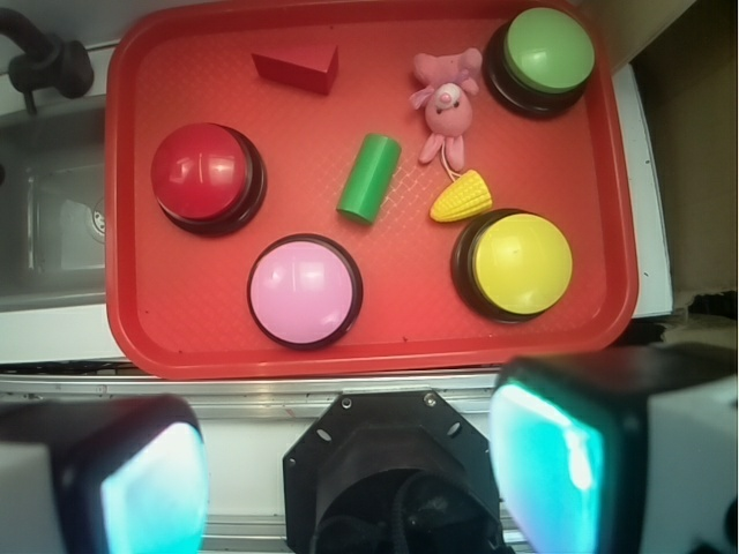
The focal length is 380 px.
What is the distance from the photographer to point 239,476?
0.286 m

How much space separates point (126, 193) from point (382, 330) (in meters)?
0.231

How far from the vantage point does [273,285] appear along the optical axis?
263 mm

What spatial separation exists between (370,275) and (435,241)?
2.27 inches

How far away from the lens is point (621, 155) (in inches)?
11.46

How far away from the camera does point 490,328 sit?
0.297m

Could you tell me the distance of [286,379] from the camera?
290mm

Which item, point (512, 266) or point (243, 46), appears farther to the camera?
point (243, 46)

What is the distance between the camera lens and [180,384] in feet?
0.949

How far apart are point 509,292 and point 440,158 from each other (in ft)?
0.392

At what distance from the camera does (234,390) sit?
289 millimetres

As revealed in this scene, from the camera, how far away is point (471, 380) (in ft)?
0.937

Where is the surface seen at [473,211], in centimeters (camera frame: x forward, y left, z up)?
(27.8, -9.0, 5.2)

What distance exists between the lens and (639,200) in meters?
0.307

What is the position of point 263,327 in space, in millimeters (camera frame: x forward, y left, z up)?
(268, 61, -31)

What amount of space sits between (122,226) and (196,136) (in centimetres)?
9.5

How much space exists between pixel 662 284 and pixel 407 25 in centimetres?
30.8

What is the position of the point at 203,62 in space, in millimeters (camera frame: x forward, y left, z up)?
(308, 123, 184)

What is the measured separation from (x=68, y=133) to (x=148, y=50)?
0.323ft

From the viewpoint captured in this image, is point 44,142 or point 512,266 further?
point 44,142

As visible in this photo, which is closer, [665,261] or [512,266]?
[512,266]
